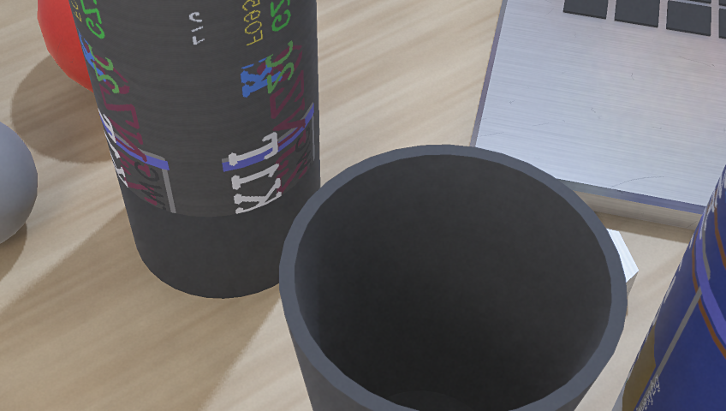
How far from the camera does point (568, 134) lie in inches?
12.73

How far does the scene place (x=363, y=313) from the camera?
0.782 feet

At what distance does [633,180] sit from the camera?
311 millimetres

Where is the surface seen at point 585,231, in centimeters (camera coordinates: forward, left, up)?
(20.0, -4.6, -0.5)

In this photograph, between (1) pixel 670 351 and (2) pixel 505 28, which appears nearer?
(1) pixel 670 351

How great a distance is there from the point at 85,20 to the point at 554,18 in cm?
19.5

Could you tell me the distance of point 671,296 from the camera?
0.645ft

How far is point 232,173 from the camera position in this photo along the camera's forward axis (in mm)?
251

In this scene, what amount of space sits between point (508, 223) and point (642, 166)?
11.4cm

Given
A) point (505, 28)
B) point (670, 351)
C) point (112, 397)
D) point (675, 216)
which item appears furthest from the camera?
point (505, 28)

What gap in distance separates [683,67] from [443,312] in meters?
0.16

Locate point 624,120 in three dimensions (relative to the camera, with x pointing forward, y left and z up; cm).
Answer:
(32.8, -8.8, 2.9)

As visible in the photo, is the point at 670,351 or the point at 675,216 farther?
the point at 675,216

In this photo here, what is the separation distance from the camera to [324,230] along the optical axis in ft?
0.68

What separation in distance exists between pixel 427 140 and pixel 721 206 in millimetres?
174

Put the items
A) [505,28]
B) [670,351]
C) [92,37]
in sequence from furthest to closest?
[505,28]
[92,37]
[670,351]

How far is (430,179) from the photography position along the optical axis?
0.21 meters

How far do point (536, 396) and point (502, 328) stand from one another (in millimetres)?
18

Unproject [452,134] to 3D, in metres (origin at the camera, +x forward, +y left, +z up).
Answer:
(0.339, -0.031, 0.025)

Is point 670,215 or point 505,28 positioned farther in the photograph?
point 505,28

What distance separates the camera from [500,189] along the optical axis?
21.4 centimetres

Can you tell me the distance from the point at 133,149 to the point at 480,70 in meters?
0.15

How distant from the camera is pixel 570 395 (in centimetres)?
17.4
